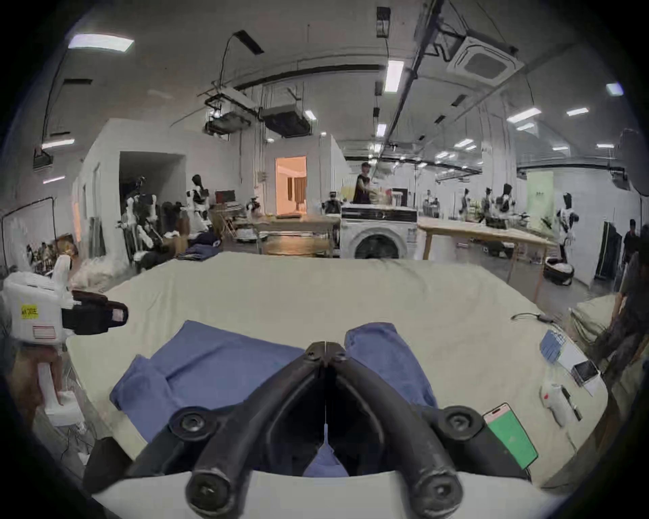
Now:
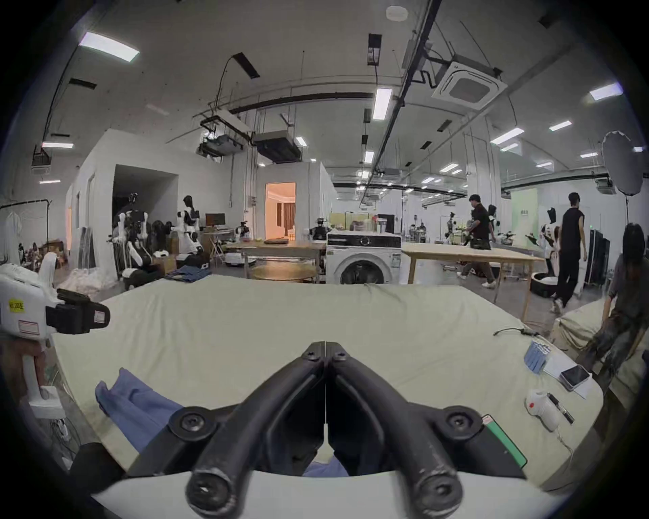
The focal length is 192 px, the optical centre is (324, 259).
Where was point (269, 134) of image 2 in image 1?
[277, 108]
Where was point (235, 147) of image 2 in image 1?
[242, 124]
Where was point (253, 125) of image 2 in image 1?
[260, 101]
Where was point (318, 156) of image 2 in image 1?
[328, 129]
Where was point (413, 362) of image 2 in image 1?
[432, 343]
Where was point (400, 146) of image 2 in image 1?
[412, 119]
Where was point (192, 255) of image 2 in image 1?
[203, 233]
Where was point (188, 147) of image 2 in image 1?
[193, 127]
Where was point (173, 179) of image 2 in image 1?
[181, 160]
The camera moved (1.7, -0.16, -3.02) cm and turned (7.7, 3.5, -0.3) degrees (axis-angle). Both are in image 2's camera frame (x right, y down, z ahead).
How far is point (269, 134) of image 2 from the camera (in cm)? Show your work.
Same point in image 1: (277, 108)
Lens distortion: too large to triangulate
Depth ≈ 456.1 cm
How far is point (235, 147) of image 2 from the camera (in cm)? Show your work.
Same point in image 1: (242, 124)
Lens distortion: too large to triangulate
Depth ≈ 496.4 cm
